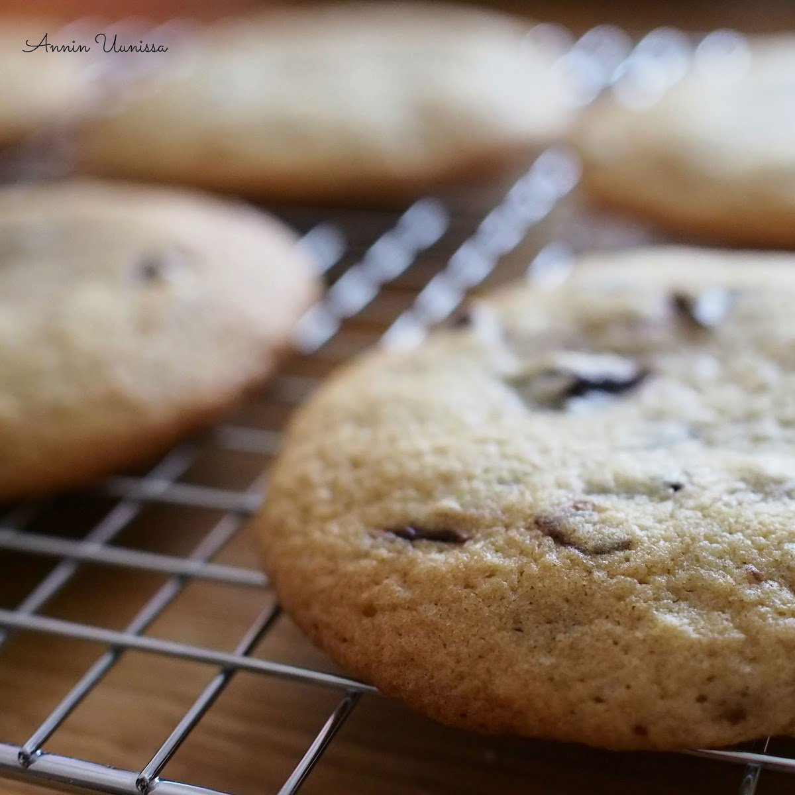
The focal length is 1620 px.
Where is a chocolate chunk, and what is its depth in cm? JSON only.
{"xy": [576, 379], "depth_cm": 17.1}
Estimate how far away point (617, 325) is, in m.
0.18
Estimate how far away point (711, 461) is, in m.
0.15
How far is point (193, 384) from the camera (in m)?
0.19
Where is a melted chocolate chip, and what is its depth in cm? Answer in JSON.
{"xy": [574, 536], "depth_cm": 14.8}
